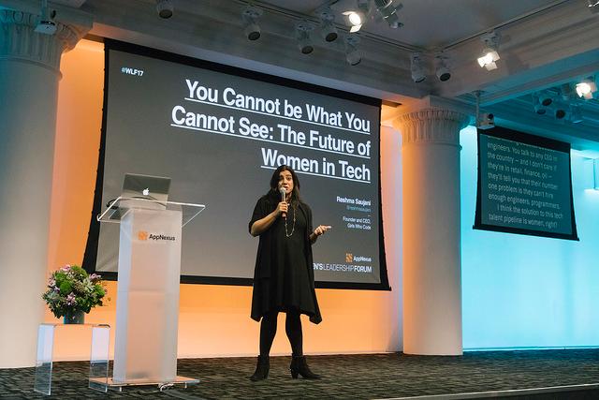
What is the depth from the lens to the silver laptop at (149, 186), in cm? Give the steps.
Opposite edges: (123, 183), (169, 189)
True size across the view ~ 26.1 cm
Size in pixels = sqrt((169 - 123)**2 + (189 - 183)**2) = 46 px
Focal length ~ 690 px
Depth = focal length * true size / size in pixels = 690 * 26.1 / 46 = 391.5 cm
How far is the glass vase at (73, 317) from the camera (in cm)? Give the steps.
Opposite edges: (63, 318), (84, 318)
True size across the view ~ 11.8 cm
Size in pixels = 84 - 63 = 21 px
Depth = focal length * true size / size in pixels = 690 * 11.8 / 21 = 387.7 cm
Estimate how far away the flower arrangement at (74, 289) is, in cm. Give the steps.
Opposite edges: (46, 305), (100, 276)
True size across the view ~ 33.5 cm
Size in pixels = sqrt((100 - 46)**2 + (305 - 276)**2) = 61 px
Depth = focal length * true size / size in pixels = 690 * 33.5 / 61 = 378.9 cm
